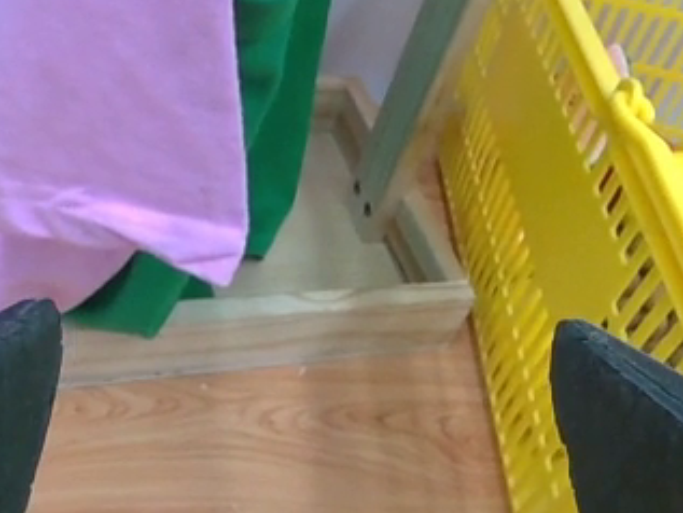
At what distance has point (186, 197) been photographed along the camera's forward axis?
28.1cm

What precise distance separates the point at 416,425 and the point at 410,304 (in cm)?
7.5

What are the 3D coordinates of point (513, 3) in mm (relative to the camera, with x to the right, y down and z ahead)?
(112, -165, 546)

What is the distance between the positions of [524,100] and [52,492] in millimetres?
355

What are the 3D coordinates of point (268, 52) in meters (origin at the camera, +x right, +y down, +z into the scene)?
(-0.026, -0.071, 0.293)

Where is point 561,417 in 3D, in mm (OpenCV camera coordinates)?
(37, 27, 145)

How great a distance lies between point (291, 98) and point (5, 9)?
12.78 inches

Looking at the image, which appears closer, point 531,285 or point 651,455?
point 651,455

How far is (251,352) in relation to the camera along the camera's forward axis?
0.509m

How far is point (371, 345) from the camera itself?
549mm

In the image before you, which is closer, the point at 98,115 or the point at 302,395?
the point at 98,115

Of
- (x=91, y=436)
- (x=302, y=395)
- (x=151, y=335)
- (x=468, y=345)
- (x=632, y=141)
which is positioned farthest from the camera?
(x=468, y=345)

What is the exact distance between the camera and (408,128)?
55.2cm

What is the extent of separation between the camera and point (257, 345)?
50.7 centimetres

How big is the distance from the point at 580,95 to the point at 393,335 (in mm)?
196

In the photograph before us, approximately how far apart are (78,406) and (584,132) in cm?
31.3

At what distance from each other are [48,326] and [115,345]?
326 mm

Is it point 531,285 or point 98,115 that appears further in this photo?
point 531,285

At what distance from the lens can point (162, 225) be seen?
0.935ft

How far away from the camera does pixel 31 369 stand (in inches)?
5.40

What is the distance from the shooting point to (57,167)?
28.5 centimetres

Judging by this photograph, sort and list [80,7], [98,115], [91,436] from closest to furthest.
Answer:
[80,7]
[98,115]
[91,436]

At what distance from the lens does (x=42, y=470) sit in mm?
440
